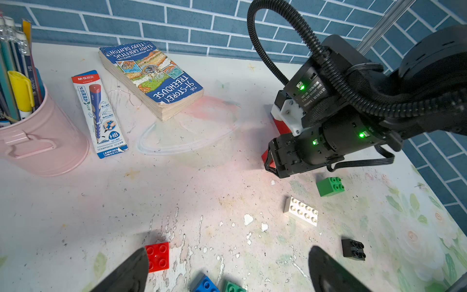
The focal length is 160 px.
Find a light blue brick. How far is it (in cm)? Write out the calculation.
Location: (180, 17)
Opposite edges: (167, 15), (210, 22)
Size in the image = √((210 − 167)² + (22 − 15)²) = 44 px
True size ≈ 11.5 cm
Depth = focal length × true size ÷ size in the image = 160 × 11.5 ÷ 44 = 41.8 cm
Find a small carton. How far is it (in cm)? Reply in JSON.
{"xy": [109, 143], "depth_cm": 29.8}
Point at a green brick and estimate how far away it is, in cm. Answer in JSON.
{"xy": [329, 186], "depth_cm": 35.8}
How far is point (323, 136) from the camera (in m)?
0.210
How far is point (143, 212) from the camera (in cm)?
27.7
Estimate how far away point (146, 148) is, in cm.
32.5
